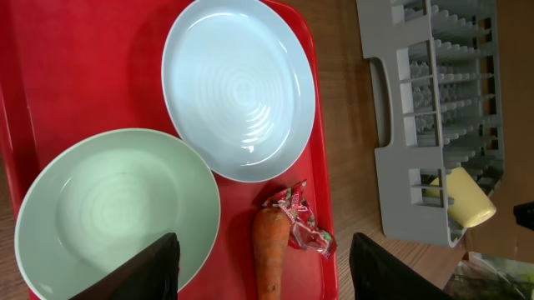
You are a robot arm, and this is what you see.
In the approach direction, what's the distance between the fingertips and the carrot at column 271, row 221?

13.9 cm

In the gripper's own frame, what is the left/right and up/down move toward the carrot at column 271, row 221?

0.5 cm right; 10.8 cm down

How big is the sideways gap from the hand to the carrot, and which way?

0.5 cm right

